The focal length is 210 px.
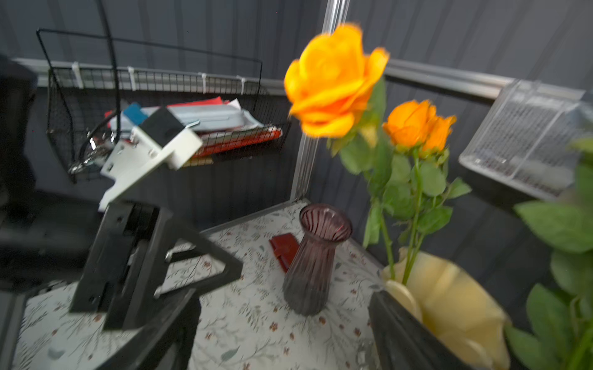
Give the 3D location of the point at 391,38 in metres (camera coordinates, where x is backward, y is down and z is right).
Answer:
(-0.486, -0.315, 0.218)

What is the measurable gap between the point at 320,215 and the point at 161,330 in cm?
35.7

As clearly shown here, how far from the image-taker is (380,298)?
0.284 ft

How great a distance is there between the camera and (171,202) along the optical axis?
0.547m

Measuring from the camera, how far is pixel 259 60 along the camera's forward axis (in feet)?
1.669

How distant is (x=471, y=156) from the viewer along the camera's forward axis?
13.55 inches

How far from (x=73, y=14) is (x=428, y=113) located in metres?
0.538

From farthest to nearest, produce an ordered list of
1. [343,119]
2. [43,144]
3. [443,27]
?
[443,27] > [43,144] > [343,119]

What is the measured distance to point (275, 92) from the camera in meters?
0.568

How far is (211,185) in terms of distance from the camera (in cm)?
59.9

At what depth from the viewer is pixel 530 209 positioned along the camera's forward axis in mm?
199

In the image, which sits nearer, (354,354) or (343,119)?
(343,119)

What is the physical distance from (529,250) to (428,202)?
9.68 inches

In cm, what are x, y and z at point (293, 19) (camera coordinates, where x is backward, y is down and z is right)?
(-51.6, -38.6, -0.8)

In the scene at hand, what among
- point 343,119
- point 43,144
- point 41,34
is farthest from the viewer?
point 43,144

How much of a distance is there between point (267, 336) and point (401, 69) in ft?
1.962

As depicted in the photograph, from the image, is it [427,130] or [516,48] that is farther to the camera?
[516,48]

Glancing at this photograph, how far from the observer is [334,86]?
144 millimetres

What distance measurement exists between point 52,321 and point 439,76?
84.0cm

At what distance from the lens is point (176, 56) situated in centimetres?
39.9

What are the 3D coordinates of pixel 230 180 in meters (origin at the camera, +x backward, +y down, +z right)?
(-0.634, -0.014, -0.203)

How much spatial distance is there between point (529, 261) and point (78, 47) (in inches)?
33.02
